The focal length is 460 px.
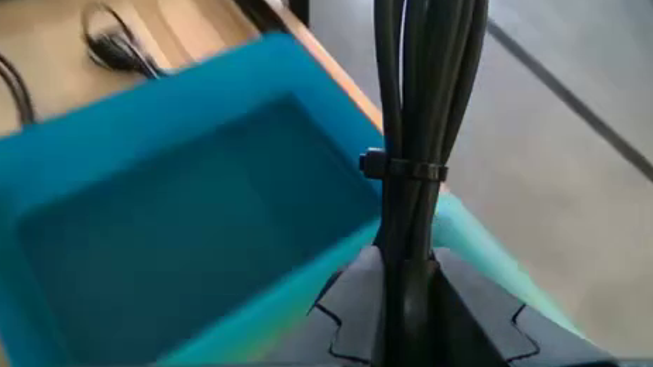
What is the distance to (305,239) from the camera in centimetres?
36.3

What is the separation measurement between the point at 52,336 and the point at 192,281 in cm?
8.9

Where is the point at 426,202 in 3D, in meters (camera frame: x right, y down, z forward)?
(0.022, 0.004, 0.098)

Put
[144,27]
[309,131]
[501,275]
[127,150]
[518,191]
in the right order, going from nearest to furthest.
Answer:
[501,275] → [127,150] → [309,131] → [144,27] → [518,191]

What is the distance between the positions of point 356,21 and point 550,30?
852 millimetres

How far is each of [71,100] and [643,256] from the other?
5.116 ft

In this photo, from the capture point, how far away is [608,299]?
1.25 meters

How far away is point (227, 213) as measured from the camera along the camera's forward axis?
0.37 meters

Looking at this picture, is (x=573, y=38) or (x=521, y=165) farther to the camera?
(x=573, y=38)

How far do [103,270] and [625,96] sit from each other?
78.20 inches

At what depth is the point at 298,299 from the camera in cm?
29.3

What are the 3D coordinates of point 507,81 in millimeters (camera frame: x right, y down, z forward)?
(697, -395, 1706)

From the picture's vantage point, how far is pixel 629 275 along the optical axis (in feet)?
4.26

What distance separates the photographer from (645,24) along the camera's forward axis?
1.99 m

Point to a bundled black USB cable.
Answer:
[422, 88]

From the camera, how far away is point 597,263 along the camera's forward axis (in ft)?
4.31

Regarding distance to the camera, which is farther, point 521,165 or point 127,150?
point 521,165

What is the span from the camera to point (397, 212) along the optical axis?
0.10 m
